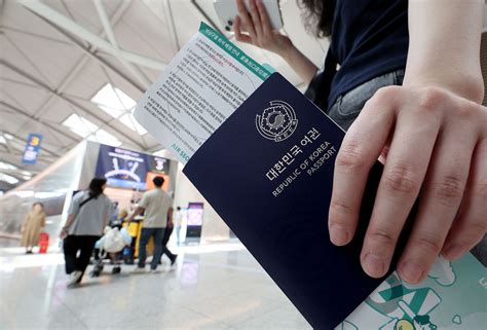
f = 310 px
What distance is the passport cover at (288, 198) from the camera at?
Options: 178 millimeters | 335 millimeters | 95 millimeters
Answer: 178 millimeters
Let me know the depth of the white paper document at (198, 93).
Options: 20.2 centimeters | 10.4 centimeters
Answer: 20.2 centimeters
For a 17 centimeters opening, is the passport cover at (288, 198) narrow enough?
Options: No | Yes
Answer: Yes
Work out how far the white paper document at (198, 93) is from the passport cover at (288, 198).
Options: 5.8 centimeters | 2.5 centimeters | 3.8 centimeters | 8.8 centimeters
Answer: 8.8 centimeters
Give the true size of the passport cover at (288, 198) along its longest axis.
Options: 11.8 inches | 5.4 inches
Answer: 5.4 inches
